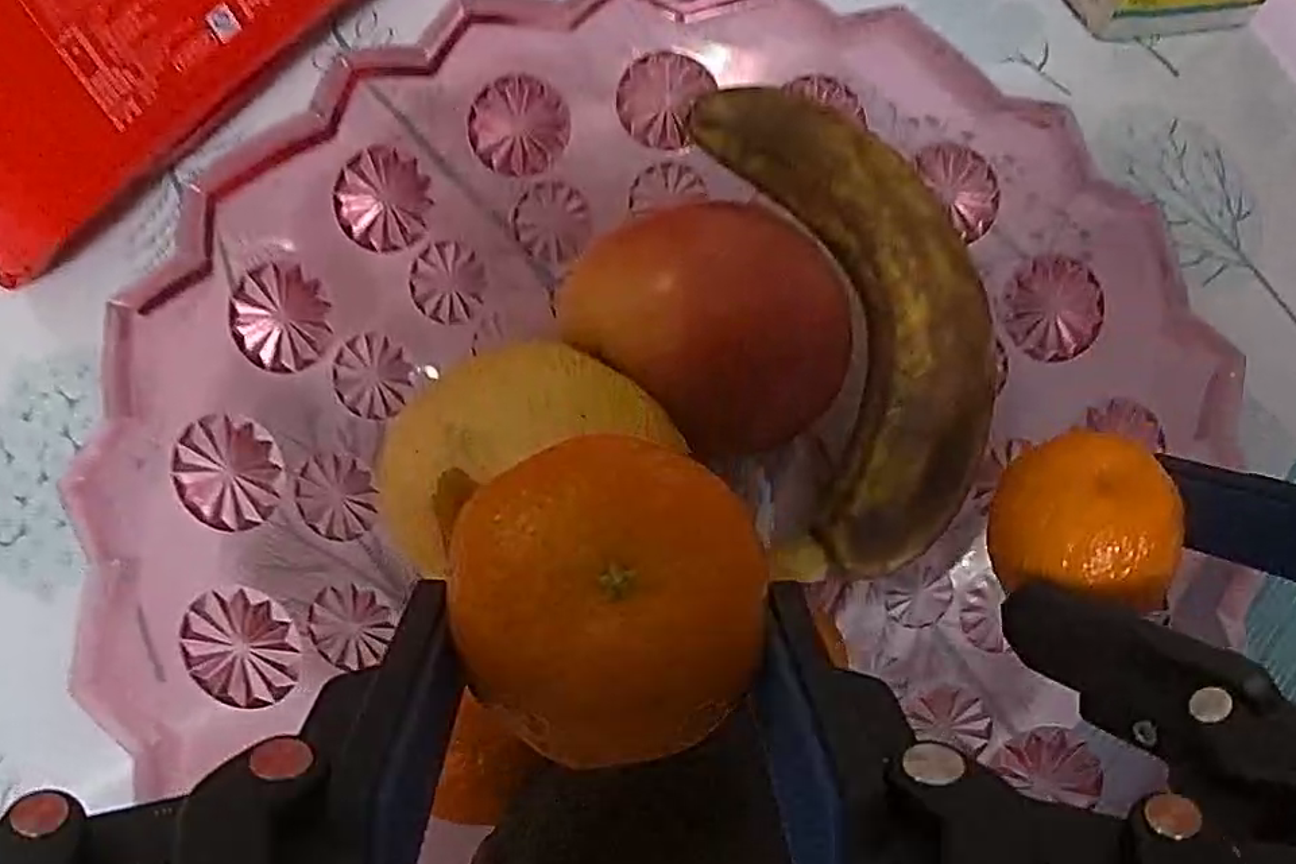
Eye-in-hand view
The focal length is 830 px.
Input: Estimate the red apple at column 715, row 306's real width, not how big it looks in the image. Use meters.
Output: I'd put it at 0.064 m.
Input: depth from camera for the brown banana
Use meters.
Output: 0.187 m or so.
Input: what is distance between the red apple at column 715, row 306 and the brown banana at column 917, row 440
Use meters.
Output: Around 0.060 m, point to point.
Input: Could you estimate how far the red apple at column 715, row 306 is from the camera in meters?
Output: It's 0.176 m away.
